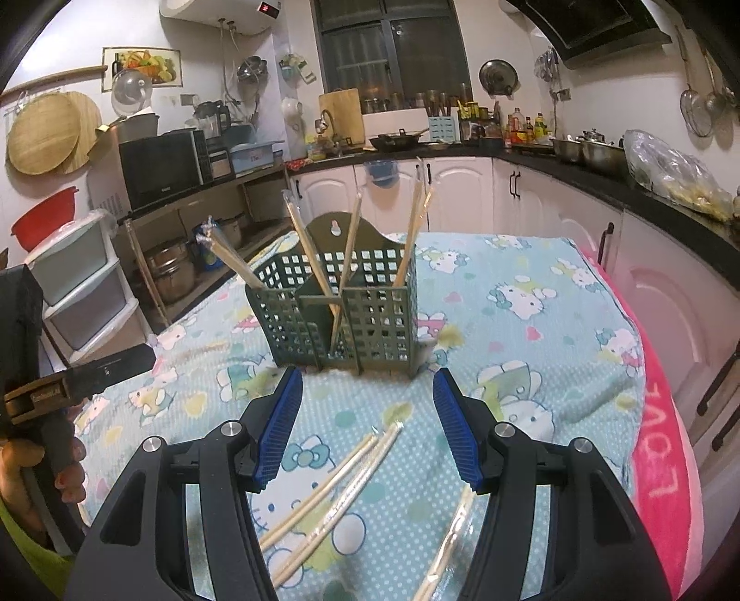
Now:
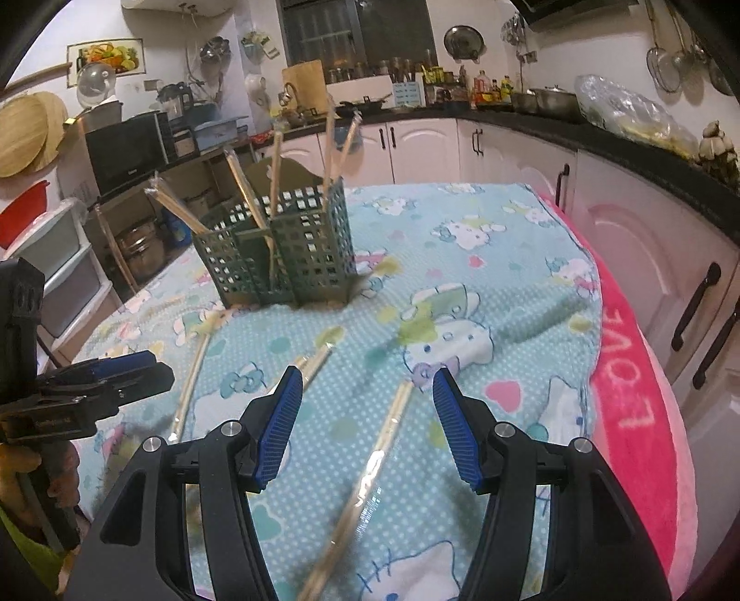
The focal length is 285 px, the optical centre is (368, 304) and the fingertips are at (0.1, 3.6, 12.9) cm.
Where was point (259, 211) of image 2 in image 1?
[321, 269]
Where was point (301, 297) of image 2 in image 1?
[364, 365]
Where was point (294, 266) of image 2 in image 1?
[362, 336]
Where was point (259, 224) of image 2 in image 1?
[323, 286]
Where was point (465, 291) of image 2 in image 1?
[529, 371]
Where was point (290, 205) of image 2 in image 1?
[357, 268]
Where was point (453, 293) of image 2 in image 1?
[518, 372]
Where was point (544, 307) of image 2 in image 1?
[598, 388]
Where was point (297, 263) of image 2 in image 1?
[365, 334]
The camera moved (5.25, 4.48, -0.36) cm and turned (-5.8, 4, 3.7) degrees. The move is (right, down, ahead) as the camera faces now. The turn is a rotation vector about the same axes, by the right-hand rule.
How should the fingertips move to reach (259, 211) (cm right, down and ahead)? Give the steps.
In image 1: (321, 269)
Lens distortion: too large to triangulate
Estimated depth ≈ 30.9 cm
Right of the camera ≈ -12.9 cm
Down from the camera ≈ -11.0 cm
From the fingertips = (right, down, depth) - fingertips = (-12.9, -11.0, 30.9) - (0.1, 3.6, 12.9) = (-13.0, -14.6, 18.0) cm
Between the fingers? no
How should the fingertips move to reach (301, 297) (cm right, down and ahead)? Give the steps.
In image 1: (364, 365)
Lens distortion: small
Corrected for the turn = (364, 365) rotated by (5.8, -4, -3.7) degrees = (347, 336)
Shift in x = 347 - 301 = 46 px
Pixels from centre = 347 - 368 = -21 px
Depth = (focal length × move right - pixels from centre × move ahead) / shift = (285 × 5.25 - (-21) × (-0.36)) / 46 = (1496.25 - 7.56) / 46 = 1488.69 / 46 = 32.4 cm
Right of the camera = (x - centre x) × depth / focal length = (301 - 368) × 32.4 / 285 = -7.6 cm
Down from the camera = (y - centre y) × depth / focal length = (297 - 304) × 32.4 / 285 = -0.8 cm
From the fingertips = (right, down, depth) - fingertips = (-7.6, -0.8, 32.4) - (0.1, 3.6, 12.9) = (-7.7, -4.4, 19.5) cm
Between the fingers? no
